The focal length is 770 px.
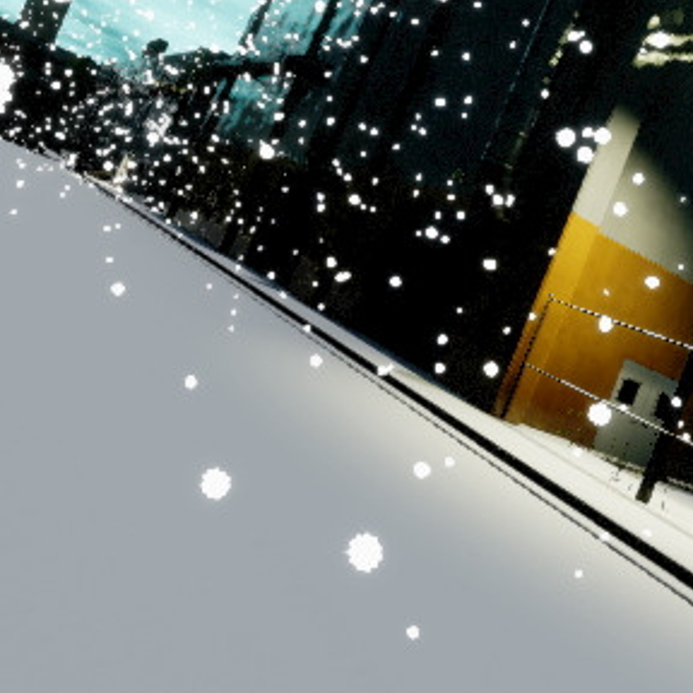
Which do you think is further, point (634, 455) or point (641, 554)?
point (634, 455)

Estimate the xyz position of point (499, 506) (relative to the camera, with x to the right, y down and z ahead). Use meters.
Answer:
(2.06, 2.01, 10.93)

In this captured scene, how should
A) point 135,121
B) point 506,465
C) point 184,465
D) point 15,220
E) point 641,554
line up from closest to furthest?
point 184,465
point 641,554
point 506,465
point 15,220
point 135,121

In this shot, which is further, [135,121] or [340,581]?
[135,121]

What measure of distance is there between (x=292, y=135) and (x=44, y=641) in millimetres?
31040

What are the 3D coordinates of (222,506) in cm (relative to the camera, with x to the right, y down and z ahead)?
(-100, 121, 669)

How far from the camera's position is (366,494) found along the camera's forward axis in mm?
8785

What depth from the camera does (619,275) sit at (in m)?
19.2

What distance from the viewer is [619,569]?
10.4 m

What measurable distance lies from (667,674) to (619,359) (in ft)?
44.2

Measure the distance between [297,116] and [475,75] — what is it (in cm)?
1244

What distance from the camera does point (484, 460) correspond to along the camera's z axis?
1380 centimetres

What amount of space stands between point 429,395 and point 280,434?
729 centimetres

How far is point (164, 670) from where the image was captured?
4266 mm

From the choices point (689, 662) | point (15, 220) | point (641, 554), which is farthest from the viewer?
point (15, 220)

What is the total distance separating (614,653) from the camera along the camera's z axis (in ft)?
24.2

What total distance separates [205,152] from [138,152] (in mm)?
13967

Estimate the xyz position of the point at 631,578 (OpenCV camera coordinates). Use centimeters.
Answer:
(354, 273, 1022)

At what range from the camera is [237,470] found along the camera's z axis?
25.2ft

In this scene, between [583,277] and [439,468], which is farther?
[583,277]

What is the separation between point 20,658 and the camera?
3.88 m

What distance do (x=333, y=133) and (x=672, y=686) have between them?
21.9 metres

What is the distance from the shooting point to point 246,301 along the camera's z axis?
72.4ft
